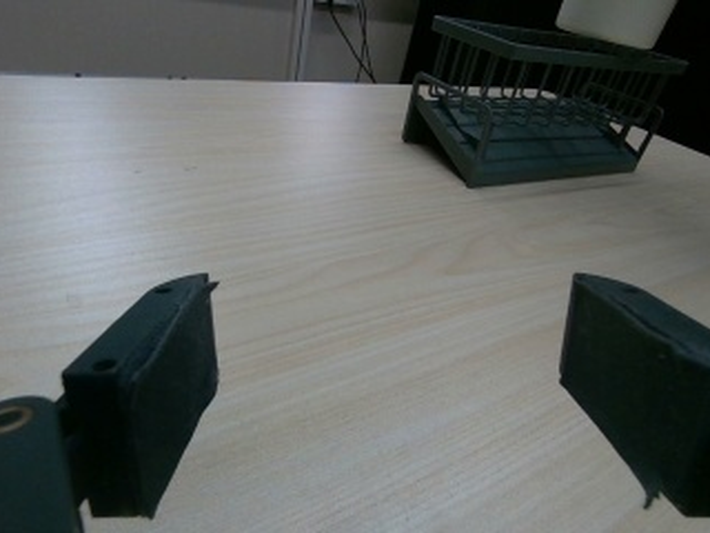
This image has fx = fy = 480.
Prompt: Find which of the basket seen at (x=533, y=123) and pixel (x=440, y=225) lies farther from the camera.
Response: basket seen at (x=533, y=123)

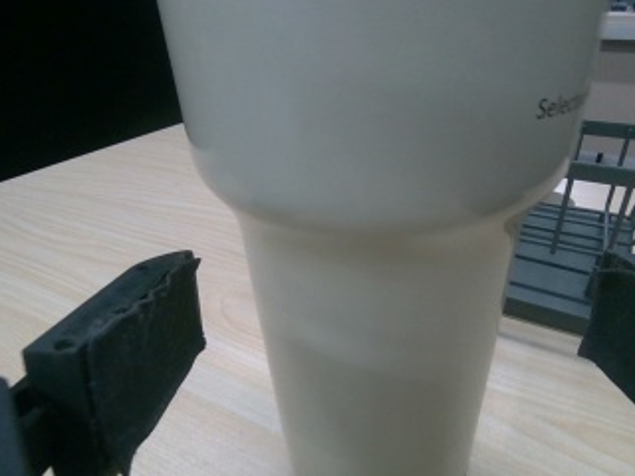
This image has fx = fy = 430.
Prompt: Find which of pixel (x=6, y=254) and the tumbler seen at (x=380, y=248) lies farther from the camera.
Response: pixel (x=6, y=254)

